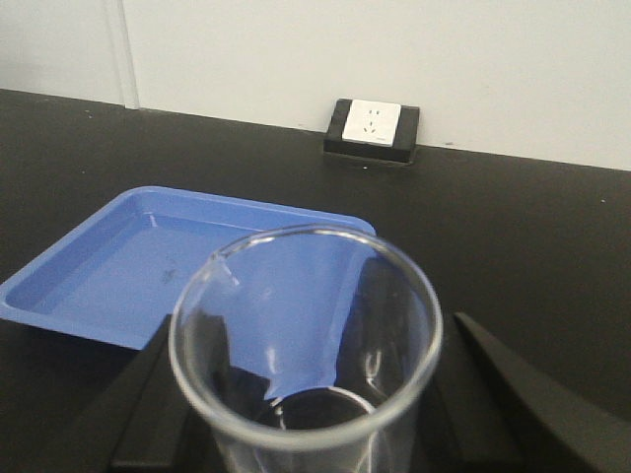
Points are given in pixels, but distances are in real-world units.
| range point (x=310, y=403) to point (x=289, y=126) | 83.9 centimetres. |
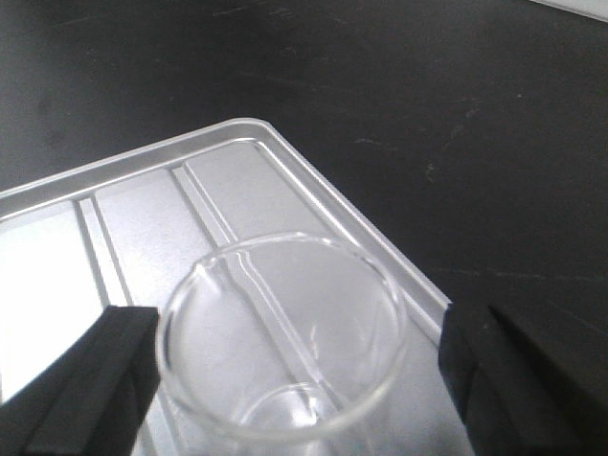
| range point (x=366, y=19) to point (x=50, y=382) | 37.1 centimetres. |
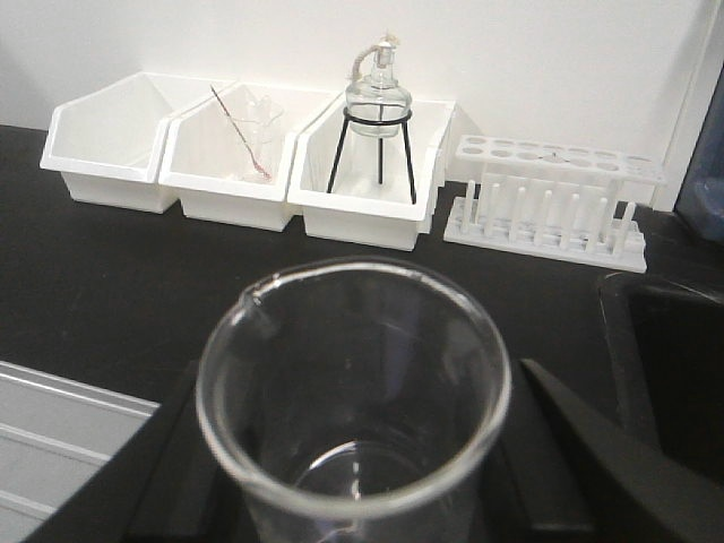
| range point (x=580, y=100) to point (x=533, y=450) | 69.4 centimetres. |
